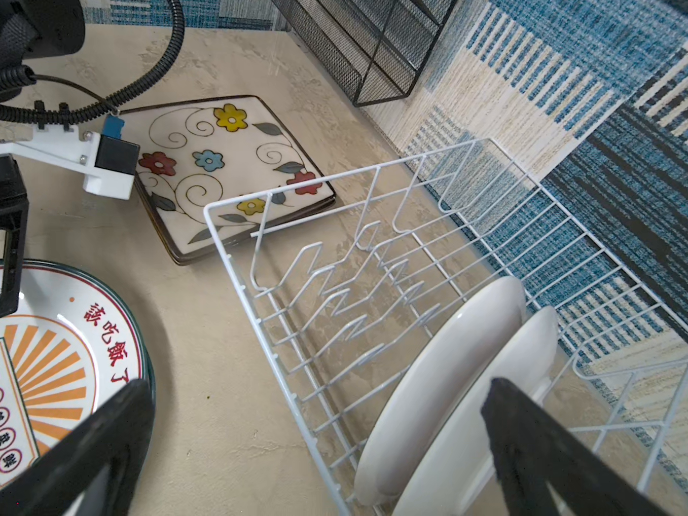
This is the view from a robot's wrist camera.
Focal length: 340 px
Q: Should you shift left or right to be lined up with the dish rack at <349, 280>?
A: right
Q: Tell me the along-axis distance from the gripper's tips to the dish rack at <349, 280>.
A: 11.0 in
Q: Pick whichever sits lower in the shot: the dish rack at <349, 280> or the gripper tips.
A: the gripper tips
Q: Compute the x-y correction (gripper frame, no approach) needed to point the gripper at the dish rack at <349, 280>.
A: 1.4 in to the right; 6.9 in down
